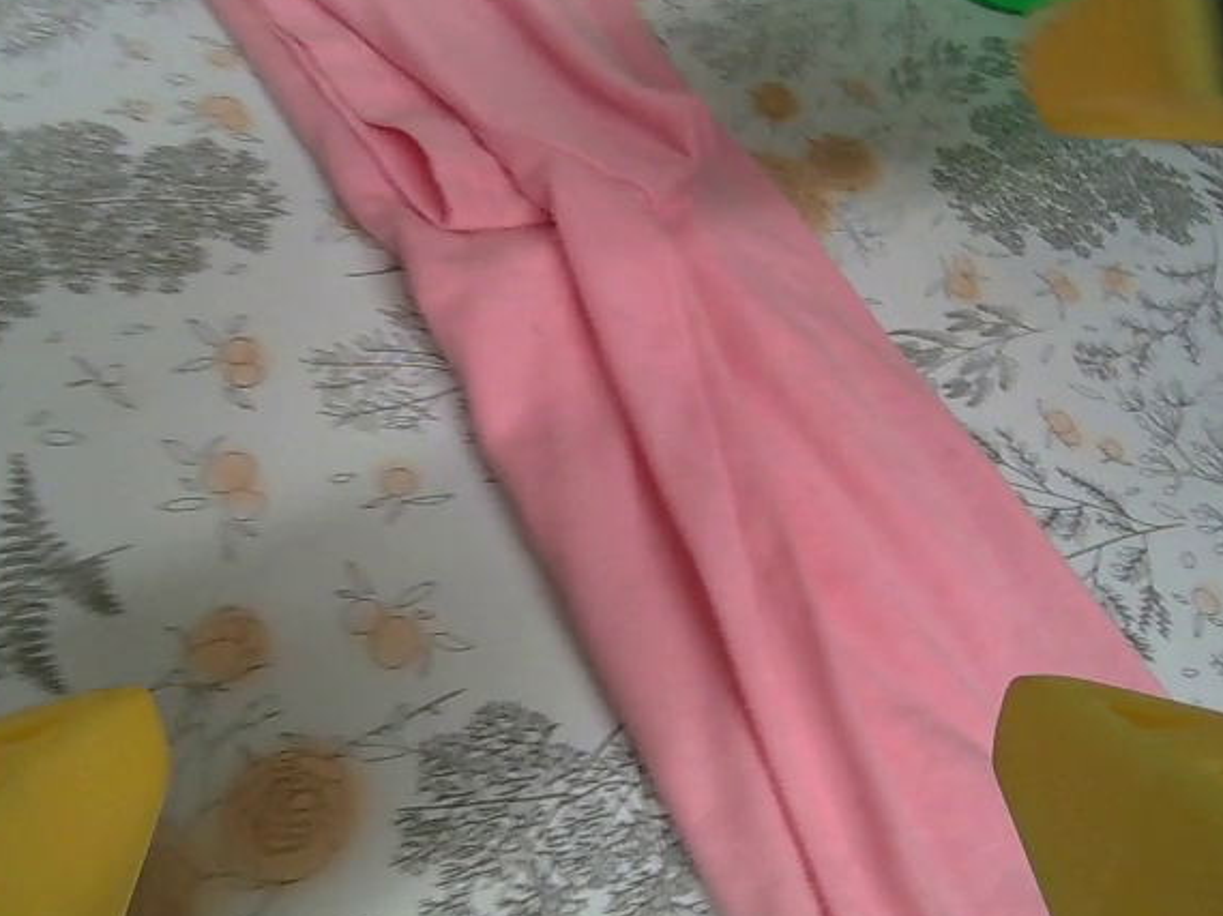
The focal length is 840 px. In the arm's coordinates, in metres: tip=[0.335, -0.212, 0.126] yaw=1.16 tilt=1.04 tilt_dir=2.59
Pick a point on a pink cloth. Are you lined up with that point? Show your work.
Pink cloth: at (809, 586)
Spot straight below the gripper: (466, 833)
Error right in the picture ≈ 0.088 m
Error up in the picture ≈ 0.060 m
Picture right, in the arm's axes = (cos(yaw), sin(yaw)) = (cos(1.16), sin(1.16)) = (0.399, 0.917)
Picture up, in the arm's axes = (-sin(yaw), cos(yaw)) = (-0.917, 0.399)
Move = error right × picture right + error up × picture up = 0.088 × (0.399, 0.917) + 0.060 × (-0.917, 0.399) = (-0.020, 0.105) m
Goal = tip + move = (0.335, -0.212) + (-0.020, 0.105) = (0.315, -0.107) m
Distance to move = √((-0.020)² + 0.105²) = 0.107 m
Lined up (within 0.02 m)? 0.107 ≥ 0.02, so no
